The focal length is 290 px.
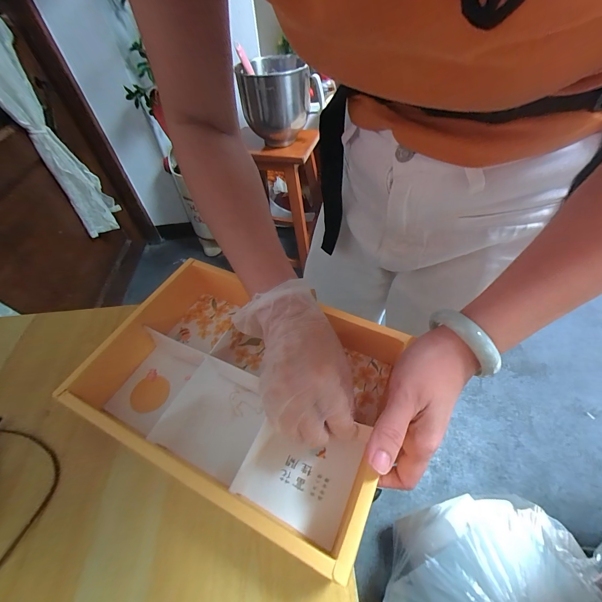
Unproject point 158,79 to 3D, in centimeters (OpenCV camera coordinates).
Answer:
(-12.3, -19.2, 25.0)

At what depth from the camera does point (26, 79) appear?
3.036ft

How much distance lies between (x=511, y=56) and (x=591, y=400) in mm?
1384

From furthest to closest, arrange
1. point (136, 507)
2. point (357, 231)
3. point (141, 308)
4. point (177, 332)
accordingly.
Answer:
point (357, 231) → point (177, 332) → point (141, 308) → point (136, 507)

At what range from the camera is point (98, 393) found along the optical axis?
10.43 inches

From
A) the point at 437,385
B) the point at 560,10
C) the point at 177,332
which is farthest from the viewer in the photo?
the point at 177,332

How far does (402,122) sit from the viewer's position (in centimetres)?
26.7

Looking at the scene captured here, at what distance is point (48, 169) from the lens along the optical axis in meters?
1.06

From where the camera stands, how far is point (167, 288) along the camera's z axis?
308mm

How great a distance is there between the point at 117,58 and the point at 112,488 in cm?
146.7

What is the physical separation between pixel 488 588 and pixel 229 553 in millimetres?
614

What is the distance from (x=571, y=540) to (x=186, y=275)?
795mm

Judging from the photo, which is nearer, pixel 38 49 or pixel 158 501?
pixel 158 501

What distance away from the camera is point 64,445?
10.32 inches

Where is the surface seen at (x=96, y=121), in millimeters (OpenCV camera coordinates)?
(-886, -779, 1252)

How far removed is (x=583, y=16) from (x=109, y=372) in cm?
37.5

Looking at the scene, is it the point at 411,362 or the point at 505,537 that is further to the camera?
the point at 505,537

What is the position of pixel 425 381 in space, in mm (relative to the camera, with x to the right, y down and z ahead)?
(88, 57, 203)

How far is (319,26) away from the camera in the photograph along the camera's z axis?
0.549 feet

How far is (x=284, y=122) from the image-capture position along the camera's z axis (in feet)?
3.11

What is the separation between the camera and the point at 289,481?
236mm

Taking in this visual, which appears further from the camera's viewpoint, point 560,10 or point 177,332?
point 177,332

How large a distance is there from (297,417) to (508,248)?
30.3 cm
